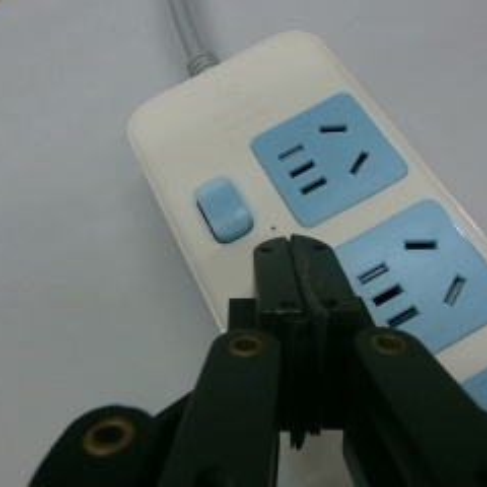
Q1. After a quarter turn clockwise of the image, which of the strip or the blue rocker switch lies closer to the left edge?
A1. the blue rocker switch

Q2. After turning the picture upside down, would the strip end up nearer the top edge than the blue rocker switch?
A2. no

